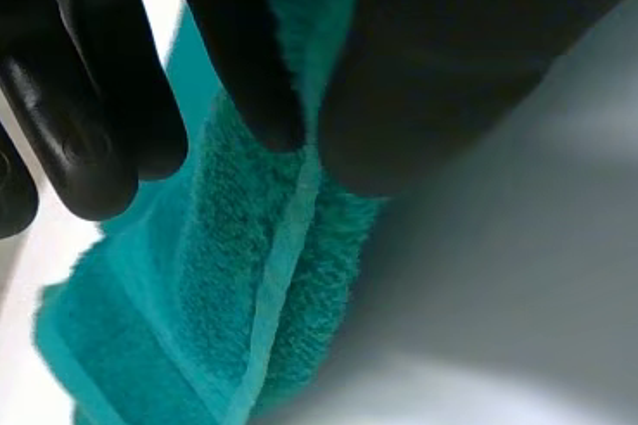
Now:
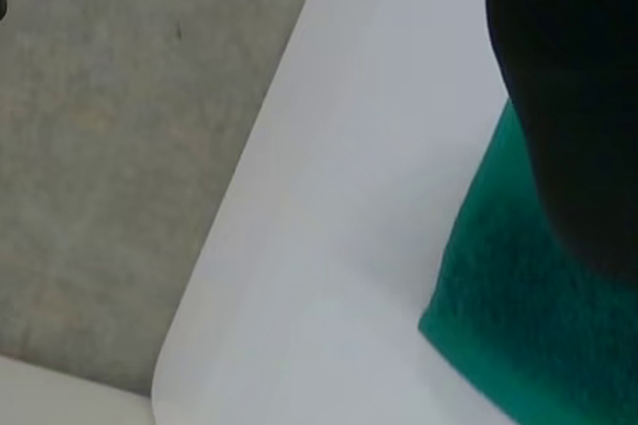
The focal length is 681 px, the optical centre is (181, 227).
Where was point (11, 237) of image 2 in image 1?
out of view
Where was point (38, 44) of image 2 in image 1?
out of view
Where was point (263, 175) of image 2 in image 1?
[4, 360]
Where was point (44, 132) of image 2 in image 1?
out of view
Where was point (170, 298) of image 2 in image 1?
out of view
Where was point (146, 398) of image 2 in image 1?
out of view
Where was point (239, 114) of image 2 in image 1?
out of view
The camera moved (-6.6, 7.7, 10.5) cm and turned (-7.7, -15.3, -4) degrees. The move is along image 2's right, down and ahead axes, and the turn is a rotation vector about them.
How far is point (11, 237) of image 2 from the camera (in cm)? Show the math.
Match in image 1: out of view, so can't triangulate
Depth ≈ 66.0 cm
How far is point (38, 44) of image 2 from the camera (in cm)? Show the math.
Match in image 1: out of view, so can't triangulate
Depth ≈ 61.5 cm
